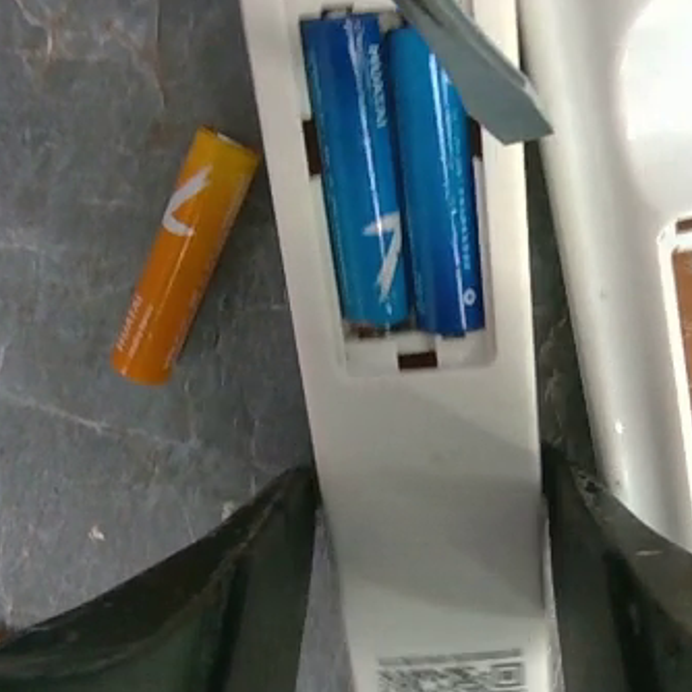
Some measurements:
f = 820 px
The horizontal direction the blue battery seen at 342,46 must move in the image to reach the orange battery seen at 214,179 is left.
For the blue battery seen at 342,46 versus the orange battery seen at 214,179 in the camera frame, the vertical direction is up.
